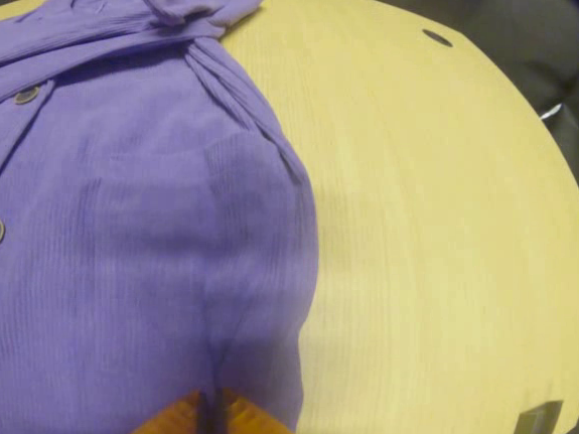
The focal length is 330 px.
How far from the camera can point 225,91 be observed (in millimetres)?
200

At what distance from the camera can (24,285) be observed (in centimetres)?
11.1

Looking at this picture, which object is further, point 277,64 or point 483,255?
point 277,64

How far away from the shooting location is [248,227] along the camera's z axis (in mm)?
155

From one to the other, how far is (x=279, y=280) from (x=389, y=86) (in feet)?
0.80

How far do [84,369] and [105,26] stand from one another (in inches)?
11.49

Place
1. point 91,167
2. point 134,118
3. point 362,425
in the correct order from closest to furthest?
point 362,425 < point 91,167 < point 134,118

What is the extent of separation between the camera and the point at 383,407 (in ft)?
0.44

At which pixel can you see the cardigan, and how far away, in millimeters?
[106,230], 136 millimeters

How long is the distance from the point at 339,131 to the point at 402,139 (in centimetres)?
5.4

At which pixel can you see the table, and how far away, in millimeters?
[448,241], 197 millimeters

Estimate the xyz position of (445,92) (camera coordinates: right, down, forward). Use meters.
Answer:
(0.186, -0.163, 0.315)

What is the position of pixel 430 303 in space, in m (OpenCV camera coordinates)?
(0.085, 0.052, 0.170)

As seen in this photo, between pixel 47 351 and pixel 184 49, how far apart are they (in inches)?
10.01

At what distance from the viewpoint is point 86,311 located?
0.12m

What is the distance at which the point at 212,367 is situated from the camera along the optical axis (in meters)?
0.12

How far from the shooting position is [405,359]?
0.15 m

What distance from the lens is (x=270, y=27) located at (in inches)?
11.94
